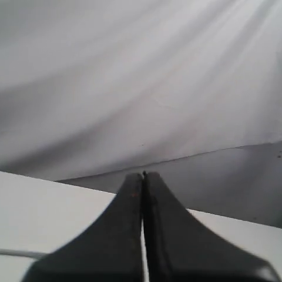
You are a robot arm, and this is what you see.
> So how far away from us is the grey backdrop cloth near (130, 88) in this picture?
Around 698 millimeters.
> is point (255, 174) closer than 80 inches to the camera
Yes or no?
yes
